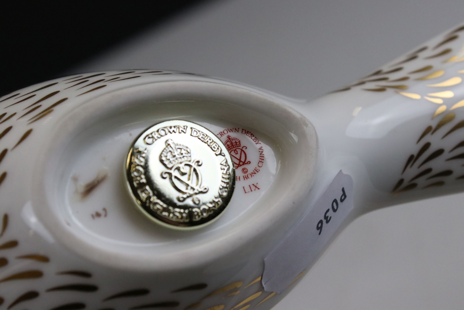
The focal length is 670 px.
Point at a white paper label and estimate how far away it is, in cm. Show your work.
Position in the image: (309, 235)
Endpoints: (265, 290), (351, 178)
Span in the image = √((351 - 265)² + (290 - 178)²) = 141 px
Real span ≈ 3.2 cm
Depth = focal length · real span / span in the image = 670 · 3.2 / 141 = 15.2 cm
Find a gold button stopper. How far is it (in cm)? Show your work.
Position in the image: (179, 174)
Endpoints: (136, 138), (223, 210)
Span in the image = √((223 - 136)² + (210 - 138)²) = 113 px
Real span ≈ 2.3 cm
Depth = focal length · real span / span in the image = 670 · 2.3 / 113 = 13.6 cm
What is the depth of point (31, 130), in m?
0.136
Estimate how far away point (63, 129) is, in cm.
13.3
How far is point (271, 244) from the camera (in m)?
0.140
